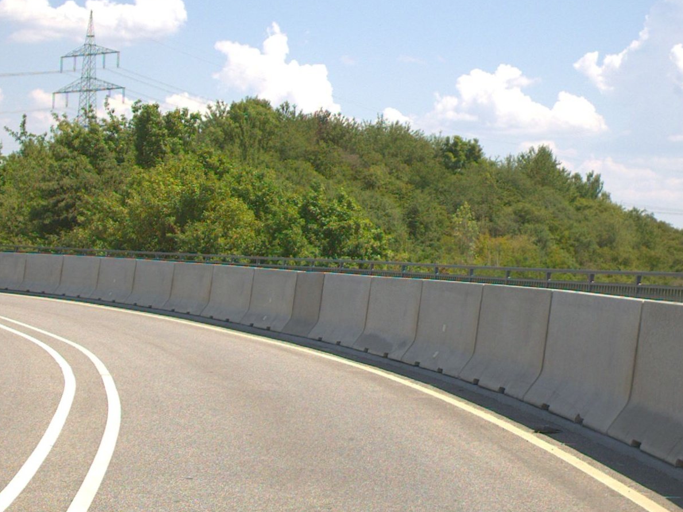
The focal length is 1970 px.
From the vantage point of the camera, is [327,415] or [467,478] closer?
[467,478]

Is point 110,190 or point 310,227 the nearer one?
point 310,227

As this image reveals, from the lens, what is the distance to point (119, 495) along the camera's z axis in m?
12.6

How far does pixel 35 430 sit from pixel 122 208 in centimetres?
5316

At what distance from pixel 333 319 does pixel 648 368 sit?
17.6 meters

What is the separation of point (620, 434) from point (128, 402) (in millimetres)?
5745

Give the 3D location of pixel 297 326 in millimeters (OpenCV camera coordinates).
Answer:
(-798, 1267, 35654)

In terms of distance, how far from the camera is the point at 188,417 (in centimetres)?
1854

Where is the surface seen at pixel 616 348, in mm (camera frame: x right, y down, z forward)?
(2429, 812, 17343)

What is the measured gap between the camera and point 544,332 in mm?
20534

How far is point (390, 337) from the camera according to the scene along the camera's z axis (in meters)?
29.1

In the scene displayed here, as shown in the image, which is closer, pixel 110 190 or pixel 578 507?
pixel 578 507

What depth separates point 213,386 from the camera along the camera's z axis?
22708 millimetres

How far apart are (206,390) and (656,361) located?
24.0 ft

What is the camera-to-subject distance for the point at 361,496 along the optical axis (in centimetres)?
1276

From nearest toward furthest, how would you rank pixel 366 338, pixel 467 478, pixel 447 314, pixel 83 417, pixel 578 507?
pixel 578 507 → pixel 467 478 → pixel 83 417 → pixel 447 314 → pixel 366 338

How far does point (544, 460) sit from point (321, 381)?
29.9 ft

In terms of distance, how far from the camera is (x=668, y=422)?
15.0 meters

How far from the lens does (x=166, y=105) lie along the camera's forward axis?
74.1 metres

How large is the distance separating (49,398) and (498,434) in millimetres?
5375

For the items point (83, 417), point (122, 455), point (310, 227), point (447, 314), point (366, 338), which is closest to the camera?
point (122, 455)

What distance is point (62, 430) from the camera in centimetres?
1697

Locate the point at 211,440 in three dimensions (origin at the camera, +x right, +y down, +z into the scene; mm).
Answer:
(-1074, 1514, 16219)
